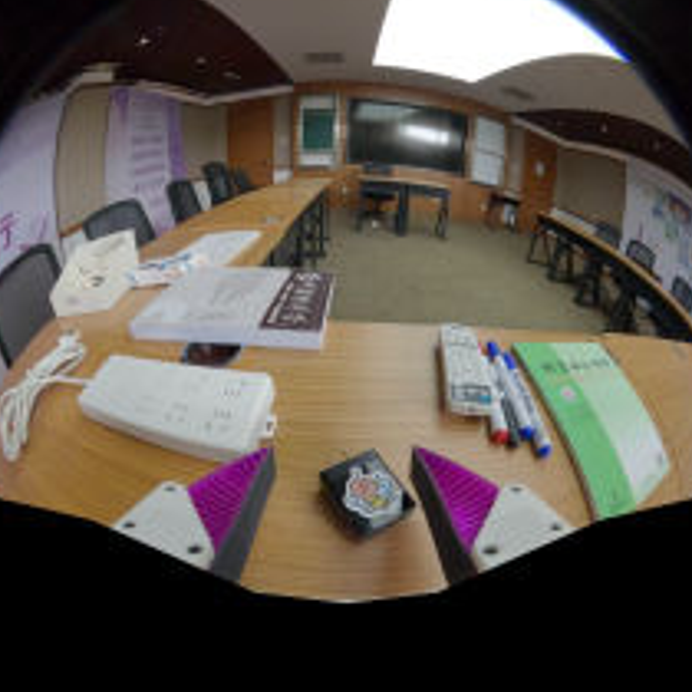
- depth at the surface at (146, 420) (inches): 7.8
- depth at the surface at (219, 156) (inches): 167.1
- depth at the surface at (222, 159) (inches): 171.3
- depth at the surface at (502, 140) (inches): 154.2
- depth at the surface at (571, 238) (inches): 88.4
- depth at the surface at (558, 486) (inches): 7.1
